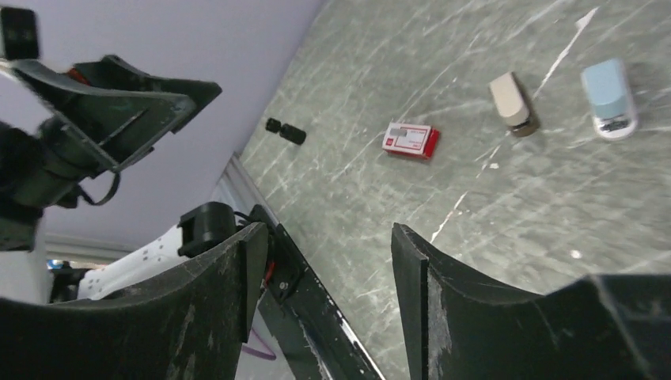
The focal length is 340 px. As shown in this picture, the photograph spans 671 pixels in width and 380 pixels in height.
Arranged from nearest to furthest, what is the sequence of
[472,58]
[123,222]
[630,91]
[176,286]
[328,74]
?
[176,286]
[630,91]
[472,58]
[328,74]
[123,222]

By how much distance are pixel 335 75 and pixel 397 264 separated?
52.0cm

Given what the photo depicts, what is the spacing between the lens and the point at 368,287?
0.429 meters

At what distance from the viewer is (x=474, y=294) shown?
68mm

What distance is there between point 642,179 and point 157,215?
2.701 feet

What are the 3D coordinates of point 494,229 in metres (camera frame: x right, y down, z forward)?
(0.152, 0.041, 0.341)

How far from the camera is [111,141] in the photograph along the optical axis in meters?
0.279

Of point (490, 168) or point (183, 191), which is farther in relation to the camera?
point (183, 191)

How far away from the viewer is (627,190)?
0.902ft

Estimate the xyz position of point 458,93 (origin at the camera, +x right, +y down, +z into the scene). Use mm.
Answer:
(141, -114, 412)

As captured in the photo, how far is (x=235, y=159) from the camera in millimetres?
777

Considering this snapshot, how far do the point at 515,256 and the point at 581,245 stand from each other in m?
0.054

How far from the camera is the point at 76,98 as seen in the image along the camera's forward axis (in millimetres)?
265

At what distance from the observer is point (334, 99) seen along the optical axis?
58.5 cm

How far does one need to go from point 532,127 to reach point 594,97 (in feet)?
0.228

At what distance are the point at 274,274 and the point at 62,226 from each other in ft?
1.522

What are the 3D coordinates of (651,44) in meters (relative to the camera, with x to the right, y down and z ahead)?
(0.264, -0.122, 0.290)

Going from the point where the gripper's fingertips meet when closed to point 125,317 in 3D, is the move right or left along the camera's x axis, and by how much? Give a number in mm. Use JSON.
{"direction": "left", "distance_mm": 29}

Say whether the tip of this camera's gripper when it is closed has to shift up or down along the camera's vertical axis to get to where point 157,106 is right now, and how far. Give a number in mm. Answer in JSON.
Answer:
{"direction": "up", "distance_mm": 85}

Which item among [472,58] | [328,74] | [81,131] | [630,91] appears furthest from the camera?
[328,74]

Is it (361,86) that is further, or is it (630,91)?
(361,86)

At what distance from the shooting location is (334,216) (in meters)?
0.508

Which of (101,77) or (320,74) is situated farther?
(320,74)

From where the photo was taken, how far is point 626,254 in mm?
265

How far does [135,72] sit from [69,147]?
0.103m

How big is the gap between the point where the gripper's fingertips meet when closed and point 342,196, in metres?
0.357

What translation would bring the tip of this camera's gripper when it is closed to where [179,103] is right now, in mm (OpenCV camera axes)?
(-128, -89, 132)
